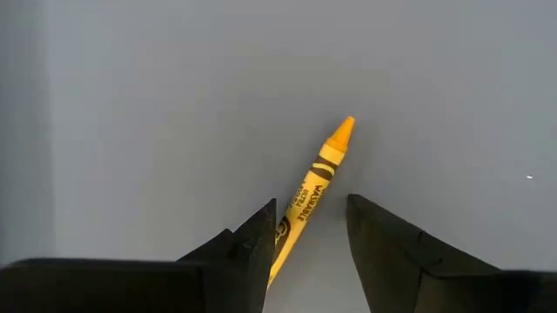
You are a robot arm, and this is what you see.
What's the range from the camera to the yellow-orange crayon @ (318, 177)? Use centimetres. 9.9
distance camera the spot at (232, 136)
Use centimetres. 10.8
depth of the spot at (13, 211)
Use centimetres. 12.1
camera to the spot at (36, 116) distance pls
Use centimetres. 11.5
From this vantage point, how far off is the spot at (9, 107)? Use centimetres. 11.6
